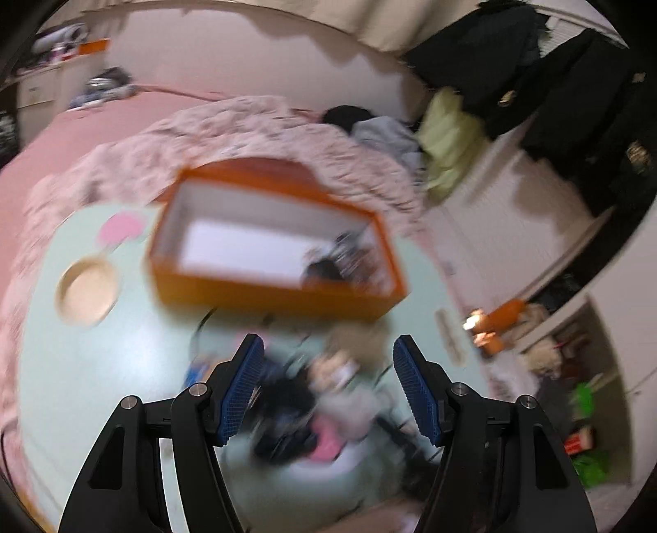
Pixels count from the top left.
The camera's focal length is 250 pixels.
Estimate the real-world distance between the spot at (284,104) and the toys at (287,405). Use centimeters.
122.5 cm
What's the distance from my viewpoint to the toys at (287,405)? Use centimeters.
17.1 cm
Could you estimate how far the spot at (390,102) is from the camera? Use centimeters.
115.6 cm
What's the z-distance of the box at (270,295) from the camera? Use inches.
8.0 in
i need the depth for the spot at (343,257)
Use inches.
11.7 in
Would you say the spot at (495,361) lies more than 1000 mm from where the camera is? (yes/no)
no
